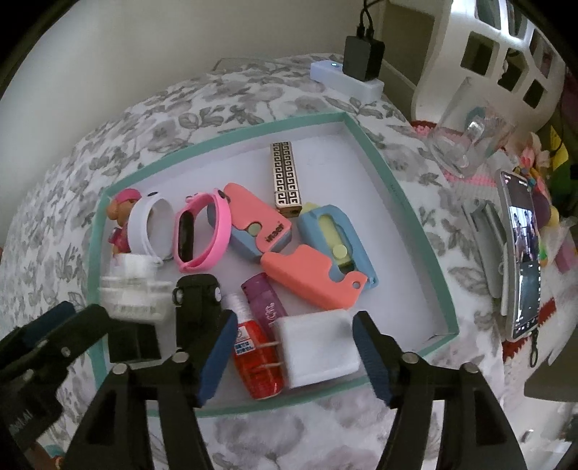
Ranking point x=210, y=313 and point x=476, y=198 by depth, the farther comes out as point x=476, y=198.
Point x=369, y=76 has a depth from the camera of 21.8 cm.
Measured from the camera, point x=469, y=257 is 16.3 cm away.
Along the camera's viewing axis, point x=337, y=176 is 19.7 cm out.
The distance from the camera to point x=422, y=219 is 17.8 cm.
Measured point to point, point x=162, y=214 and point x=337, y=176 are 16.1 cm apart.
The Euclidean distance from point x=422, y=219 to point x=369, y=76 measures 21.5 cm.
